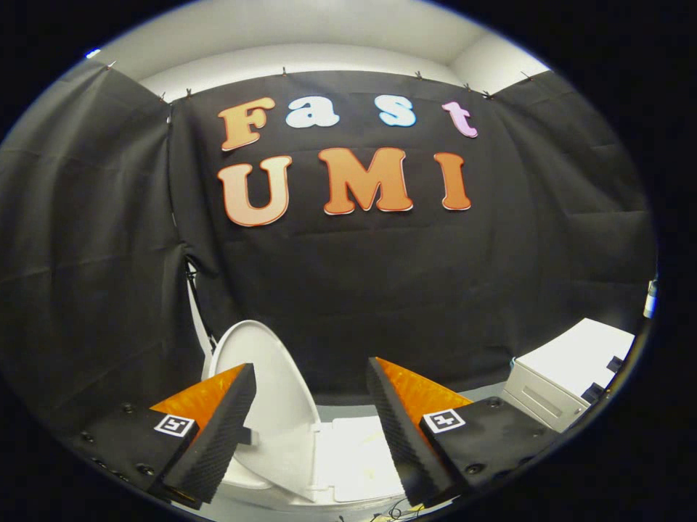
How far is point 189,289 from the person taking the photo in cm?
105.6

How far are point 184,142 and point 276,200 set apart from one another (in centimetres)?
69.9

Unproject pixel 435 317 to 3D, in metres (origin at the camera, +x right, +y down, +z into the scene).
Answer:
(0.482, 0.343, 1.198)

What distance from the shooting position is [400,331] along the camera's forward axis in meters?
1.200

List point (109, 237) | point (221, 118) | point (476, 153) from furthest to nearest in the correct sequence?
1. point (476, 153)
2. point (221, 118)
3. point (109, 237)

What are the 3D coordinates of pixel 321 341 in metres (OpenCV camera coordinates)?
(-0.132, 0.496, 1.200)

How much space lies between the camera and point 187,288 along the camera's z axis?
3.412 feet

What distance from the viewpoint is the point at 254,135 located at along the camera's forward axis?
0.982 m

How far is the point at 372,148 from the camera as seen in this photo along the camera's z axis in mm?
1058

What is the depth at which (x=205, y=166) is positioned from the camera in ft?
3.246

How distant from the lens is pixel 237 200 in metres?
1.026

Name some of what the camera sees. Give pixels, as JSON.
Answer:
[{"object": "white box-like cabinet", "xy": [567, 377]}, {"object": "white toilet lid", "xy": [269, 385]}]

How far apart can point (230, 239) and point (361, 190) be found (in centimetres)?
70.0

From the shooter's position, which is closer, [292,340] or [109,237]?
[109,237]

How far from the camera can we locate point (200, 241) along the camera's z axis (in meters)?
1.039

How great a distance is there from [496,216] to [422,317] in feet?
2.585

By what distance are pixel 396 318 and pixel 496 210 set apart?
36.10 inches

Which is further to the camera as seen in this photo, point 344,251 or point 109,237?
point 344,251
